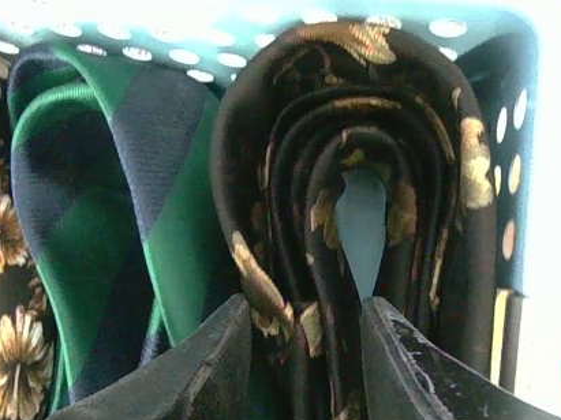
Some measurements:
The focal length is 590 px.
Measured from the camera, point (190, 306) is 151 millimetres away.
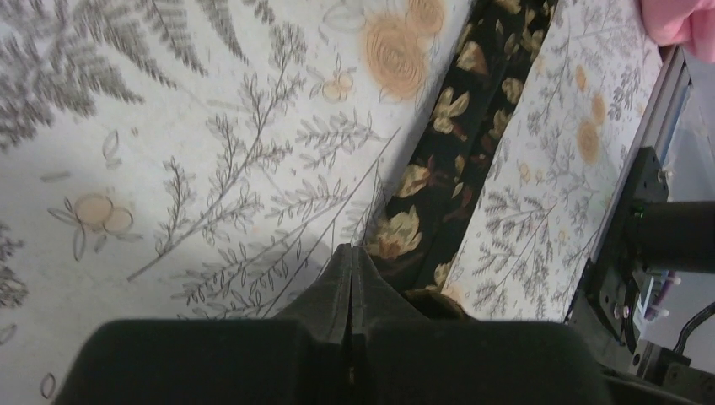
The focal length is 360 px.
Measured from the camera, point (196, 125) is 135 millimetres away.
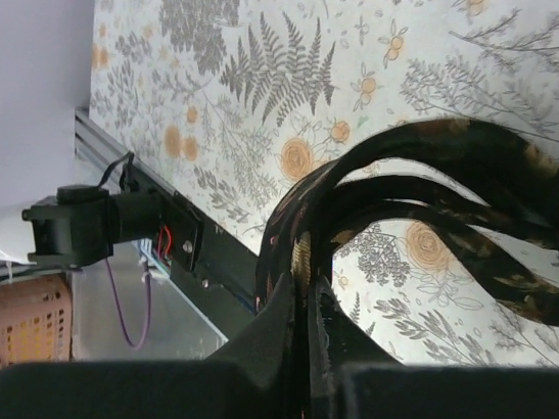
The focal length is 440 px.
Measured from the camera, point (17, 196) is 780 millimetres away.
